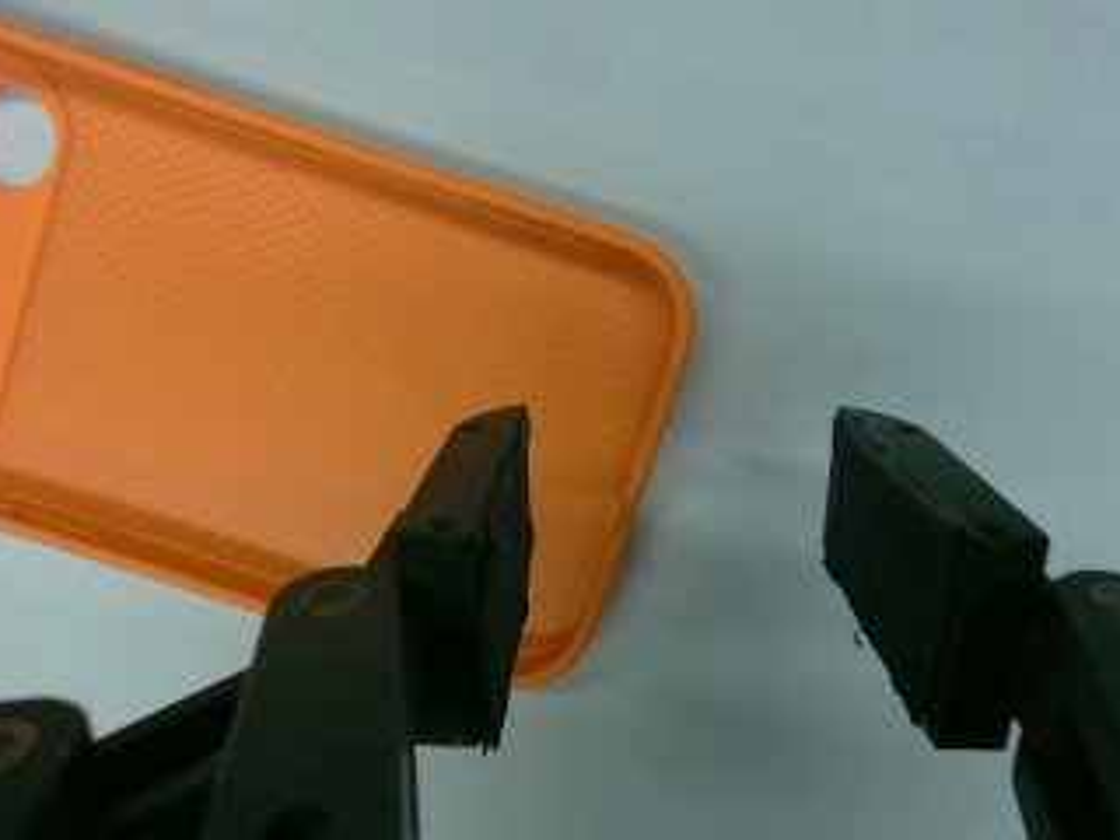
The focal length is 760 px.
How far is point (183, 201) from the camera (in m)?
0.125
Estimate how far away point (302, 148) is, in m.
0.123
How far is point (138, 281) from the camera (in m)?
0.127
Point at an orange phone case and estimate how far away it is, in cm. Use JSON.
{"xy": [225, 313], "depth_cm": 12.7}
